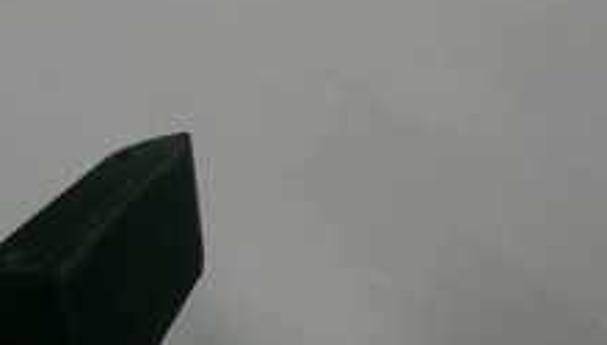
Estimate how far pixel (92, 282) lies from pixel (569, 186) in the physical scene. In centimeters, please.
13.8 centimeters.
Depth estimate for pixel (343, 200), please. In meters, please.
0.186 meters.
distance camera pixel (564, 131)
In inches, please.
6.8 inches.
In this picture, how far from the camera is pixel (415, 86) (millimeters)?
194 millimeters.
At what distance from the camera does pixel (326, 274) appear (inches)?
7.1 inches.
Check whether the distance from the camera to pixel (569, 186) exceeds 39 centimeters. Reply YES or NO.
NO.
